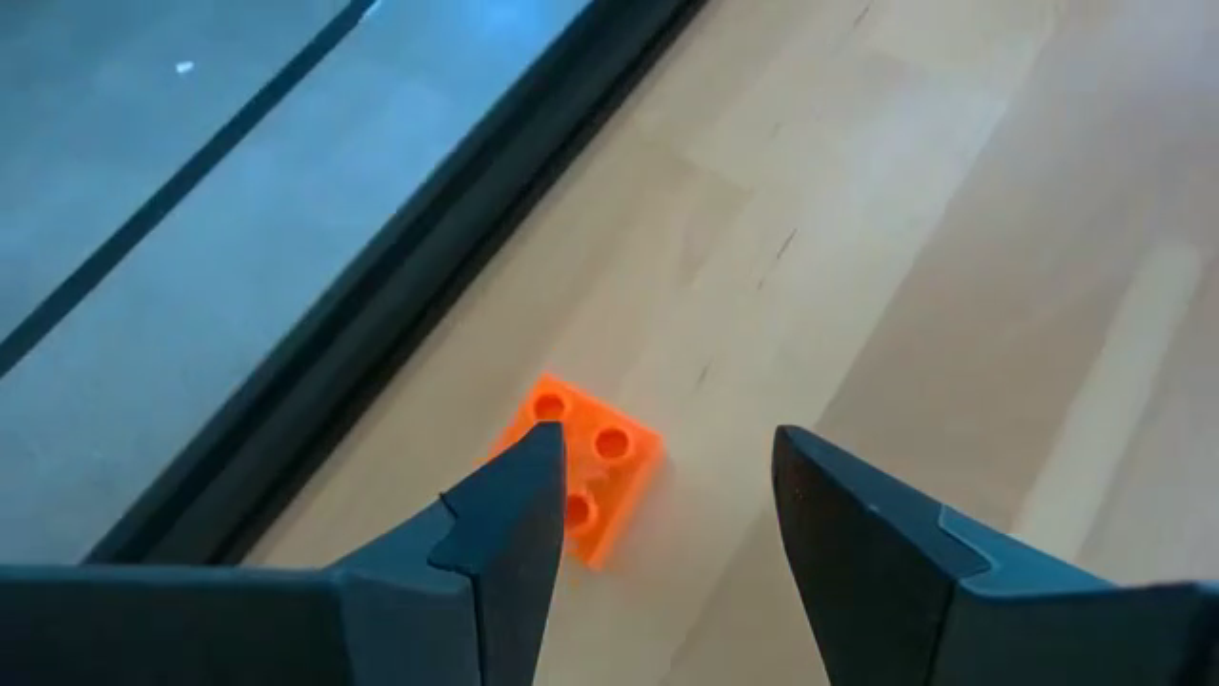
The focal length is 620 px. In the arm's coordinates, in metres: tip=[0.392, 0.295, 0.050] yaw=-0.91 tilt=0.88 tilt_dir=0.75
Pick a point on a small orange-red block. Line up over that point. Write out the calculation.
Small orange-red block: at (595, 458)
Spot straight below the gripper: (678, 517)
Gap right in the image ≈ -0.017 m
Gap up in the image ≈ 0.008 m
Image right, in the arm's axes = (cos(yaw), sin(yaw)) = (cos(-0.91), sin(-0.91)) = (0.614, -0.790)
Image up, in the arm's axes = (-sin(yaw), cos(yaw)) = (0.790, 0.614)
Move = gap right × image right + gap up × image up = -0.017 × (0.614, -0.790) + 0.008 × (0.790, 0.614) = (-0.004, 0.018) m
Target = tip + move = (0.392, 0.295) + (-0.004, 0.018) = (0.388, 0.313) m
Distance to move = √((-0.004)² + 0.018²) = 0.018 m
Lined up to begin with (within 0.02 m)? 0.018 < 0.02, so yes
